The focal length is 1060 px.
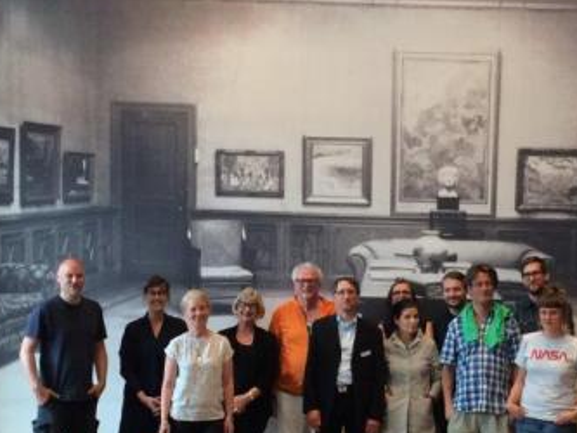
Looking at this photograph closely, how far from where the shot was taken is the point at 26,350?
20.3 feet

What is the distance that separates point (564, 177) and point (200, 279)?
2.59 metres

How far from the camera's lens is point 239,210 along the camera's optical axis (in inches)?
288

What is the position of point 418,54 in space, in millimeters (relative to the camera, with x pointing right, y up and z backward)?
(886, 1101, -7256)

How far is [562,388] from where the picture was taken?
5.68m

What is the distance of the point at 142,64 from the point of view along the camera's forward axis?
7.31m

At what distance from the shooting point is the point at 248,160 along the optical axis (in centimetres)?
728

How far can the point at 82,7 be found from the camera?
7343mm

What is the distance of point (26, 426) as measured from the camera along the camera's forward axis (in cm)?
704

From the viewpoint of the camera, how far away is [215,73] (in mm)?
7292

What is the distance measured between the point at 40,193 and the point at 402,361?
9.05 ft

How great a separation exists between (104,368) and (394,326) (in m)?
1.75

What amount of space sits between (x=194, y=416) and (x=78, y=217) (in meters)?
1.98

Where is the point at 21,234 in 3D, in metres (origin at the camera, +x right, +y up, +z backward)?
(-1.79, -0.13, -7.23)

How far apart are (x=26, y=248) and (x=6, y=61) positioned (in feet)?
4.15

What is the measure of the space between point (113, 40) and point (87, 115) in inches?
21.2

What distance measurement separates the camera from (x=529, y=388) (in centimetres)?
577

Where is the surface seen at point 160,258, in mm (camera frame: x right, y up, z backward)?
(-867, -290, -7259)
